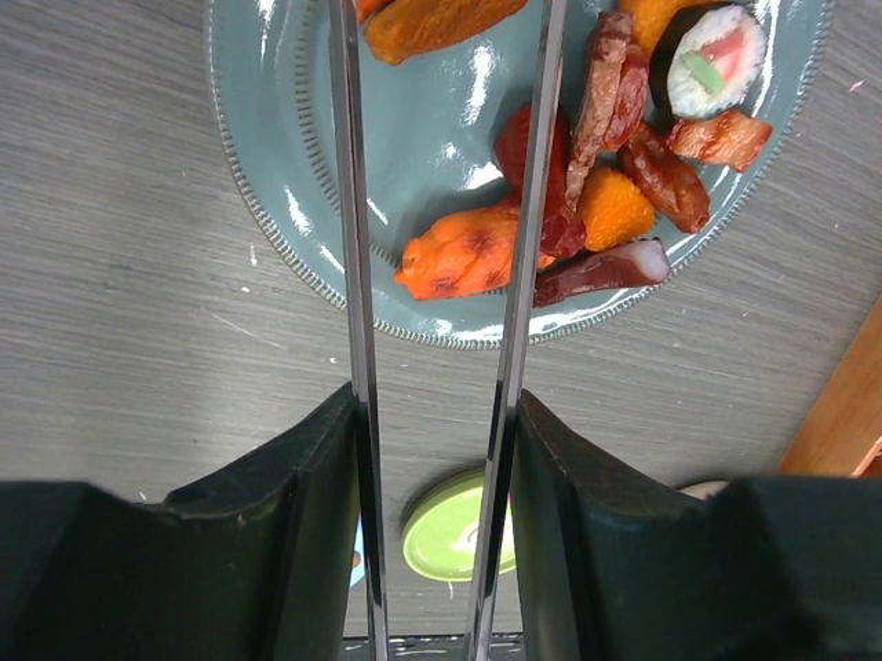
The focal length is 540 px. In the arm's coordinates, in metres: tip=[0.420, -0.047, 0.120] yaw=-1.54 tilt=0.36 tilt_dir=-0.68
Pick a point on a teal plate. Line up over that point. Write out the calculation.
Teal plate: at (436, 109)
Where the gripper would land: (385, 251)
Offset right in the image ≈ 0.022 m
Offset up in the image ≈ 0.053 m
Image right, in the arm's axes = (cos(yaw), sin(yaw)) = (cos(-1.54), sin(-1.54)) = (0.031, -1.000)
Image up, in the arm's axes = (-sin(yaw), cos(yaw)) = (1.000, 0.031)
Move = offset right × image right + offset up × image up = 0.022 × (0.031, -1.000) + 0.053 × (1.000, 0.031) = (0.054, -0.020) m
Goal = tip + move = (0.420, -0.047) + (0.054, -0.020) = (0.474, -0.067) m
Distance to move = √(0.054² + (-0.020)²) = 0.058 m
Lined up already (within 0.02 m)? 0.058 ≥ 0.02, so no
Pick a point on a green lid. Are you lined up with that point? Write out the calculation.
Green lid: at (443, 526)
Where the gripper would land: (385, 251)
Offset right in the image ≈ 0.030 m
Offset up in the image ≈ -0.208 m
Image right, in the arm's axes = (cos(yaw), sin(yaw)) = (cos(-1.54), sin(-1.54)) = (0.031, -1.000)
Image up, in the arm's axes = (-sin(yaw), cos(yaw)) = (1.000, 0.031)
Move = offset right × image right + offset up × image up = 0.030 × (0.031, -1.000) + (-0.208) × (1.000, 0.031) = (-0.207, -0.036) m
Goal = tip + move = (0.420, -0.047) + (-0.207, -0.036) = (0.213, -0.083) m
Distance to move = √((-0.207)² + (-0.036)²) = 0.210 m
Lined up (within 0.02 m)? 0.210 ≥ 0.02, so no
